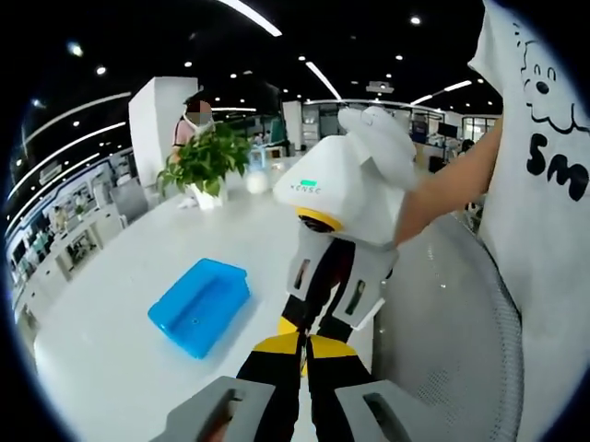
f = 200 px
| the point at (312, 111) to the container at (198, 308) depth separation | 192.6 in |
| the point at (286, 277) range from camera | 14.7 in |
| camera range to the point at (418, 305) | 11.2 in |
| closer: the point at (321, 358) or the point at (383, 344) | the point at (321, 358) |
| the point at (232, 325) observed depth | 11.1 in |
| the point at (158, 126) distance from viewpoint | 73.8 in |
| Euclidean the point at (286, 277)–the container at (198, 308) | 7.2 in |
